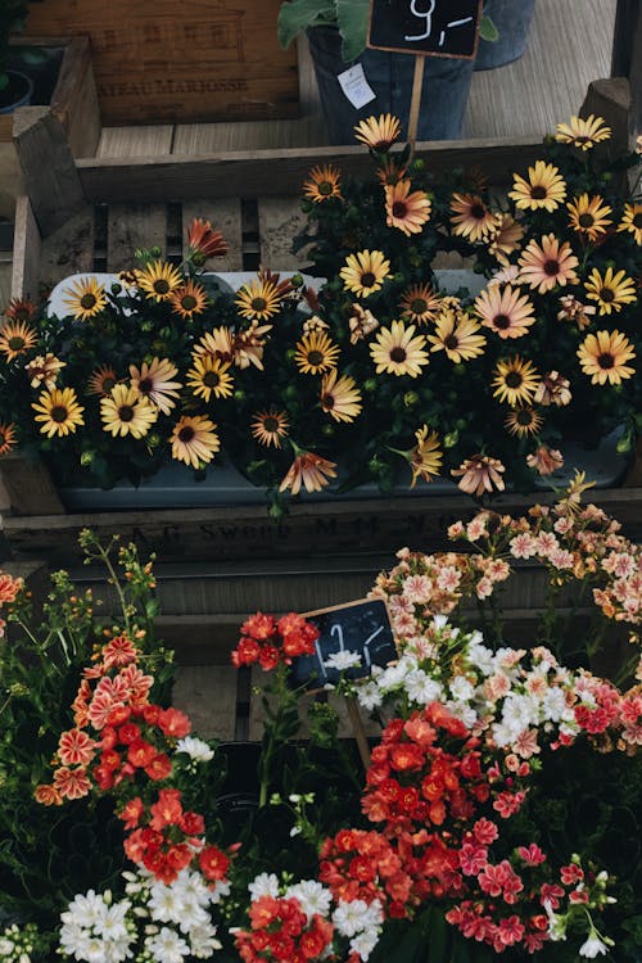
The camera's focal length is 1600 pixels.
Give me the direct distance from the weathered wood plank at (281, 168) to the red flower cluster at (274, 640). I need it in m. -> 0.73
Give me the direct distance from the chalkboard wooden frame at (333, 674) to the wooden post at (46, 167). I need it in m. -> 0.73
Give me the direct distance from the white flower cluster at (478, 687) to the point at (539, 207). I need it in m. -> 0.51
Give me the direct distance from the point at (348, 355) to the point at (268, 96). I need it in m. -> 0.86
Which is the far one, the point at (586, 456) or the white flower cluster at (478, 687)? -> point at (586, 456)
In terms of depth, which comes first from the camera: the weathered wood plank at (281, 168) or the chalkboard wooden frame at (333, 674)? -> chalkboard wooden frame
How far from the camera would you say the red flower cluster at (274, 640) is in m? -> 1.12
